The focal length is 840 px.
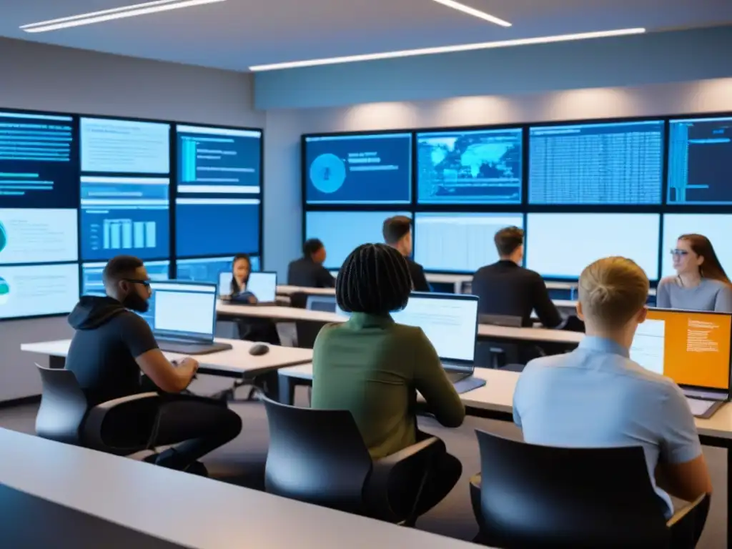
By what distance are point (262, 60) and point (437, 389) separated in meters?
4.79

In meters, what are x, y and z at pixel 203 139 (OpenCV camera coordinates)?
(-1.46, -1.21, 7.57)

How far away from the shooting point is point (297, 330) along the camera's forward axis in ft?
18.3

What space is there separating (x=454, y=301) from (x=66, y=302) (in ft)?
13.0

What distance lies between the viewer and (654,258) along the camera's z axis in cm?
669

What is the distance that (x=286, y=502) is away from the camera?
1.57 meters

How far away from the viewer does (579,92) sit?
22.7 ft

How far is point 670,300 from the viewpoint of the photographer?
4.84 metres

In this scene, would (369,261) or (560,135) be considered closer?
(369,261)

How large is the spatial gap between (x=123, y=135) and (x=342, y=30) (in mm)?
2337

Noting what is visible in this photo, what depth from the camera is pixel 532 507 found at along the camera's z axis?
2.00 meters

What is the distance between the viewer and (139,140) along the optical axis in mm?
7023

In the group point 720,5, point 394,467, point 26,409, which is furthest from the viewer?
point 26,409

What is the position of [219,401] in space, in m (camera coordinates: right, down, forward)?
(-0.68, 0.59, 3.91)

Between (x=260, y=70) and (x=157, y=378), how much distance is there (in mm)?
4588

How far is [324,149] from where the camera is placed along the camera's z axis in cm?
830

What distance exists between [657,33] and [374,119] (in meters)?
2.77

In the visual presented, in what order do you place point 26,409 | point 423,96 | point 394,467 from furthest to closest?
1. point 423,96
2. point 26,409
3. point 394,467

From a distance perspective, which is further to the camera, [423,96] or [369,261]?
[423,96]

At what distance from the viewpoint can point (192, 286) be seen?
449cm

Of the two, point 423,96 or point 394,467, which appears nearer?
point 394,467

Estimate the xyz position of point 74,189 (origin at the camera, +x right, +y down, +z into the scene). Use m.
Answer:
(-2.26, -0.66, 6.55)

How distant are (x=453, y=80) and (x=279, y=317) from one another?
2.78 m
